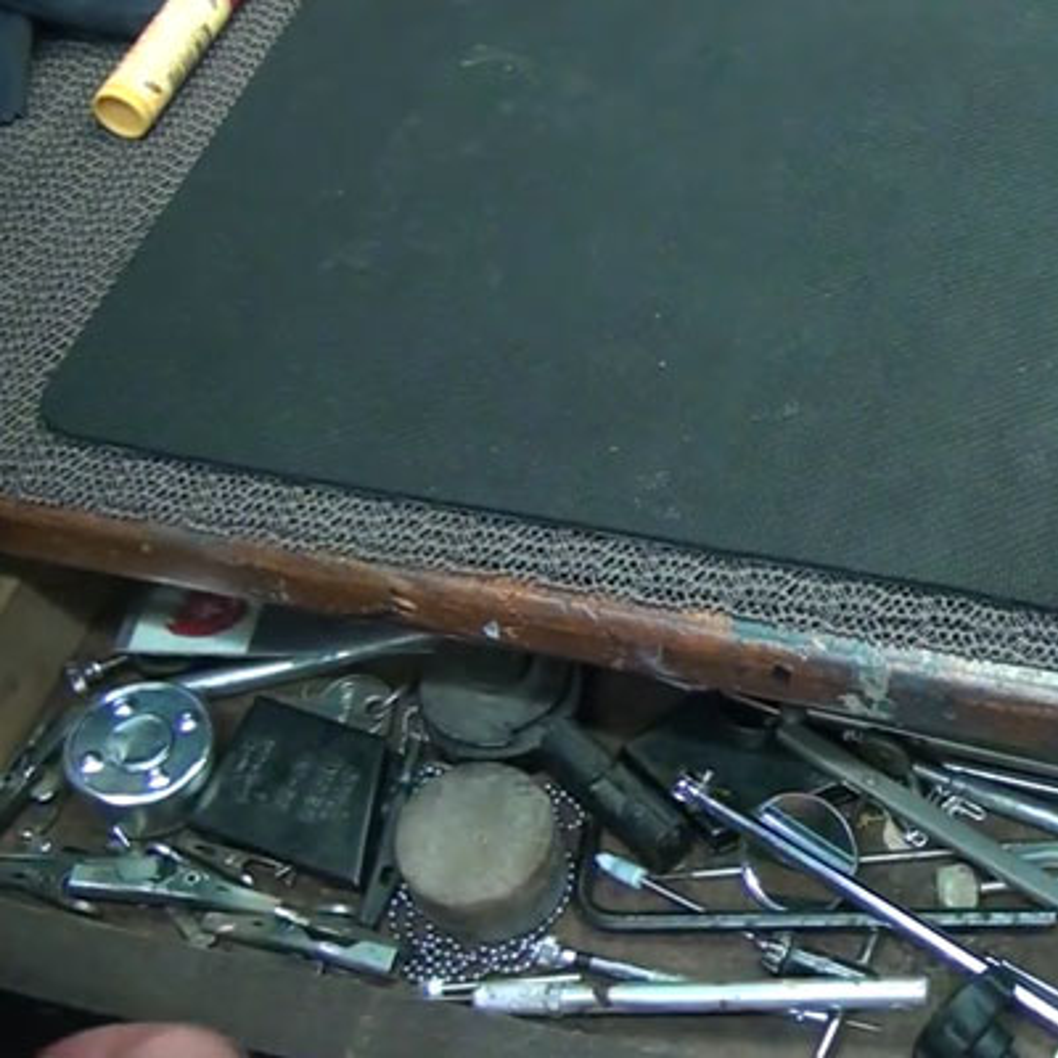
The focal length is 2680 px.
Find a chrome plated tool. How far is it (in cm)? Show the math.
Location: (702, 998)
Endpoints: (469, 998), (929, 993)
Size in pixels = sqrt((929 - 469)^2 + (998 - 993)^2) = 460 px
Actual size: about 12.5 cm
Depth = focal length * actual size / size in pixels = 2680 * 12.5 / 460 = 72.8 cm
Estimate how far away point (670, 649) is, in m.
0.697
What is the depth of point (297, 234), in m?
0.768
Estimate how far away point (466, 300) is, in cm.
74.7
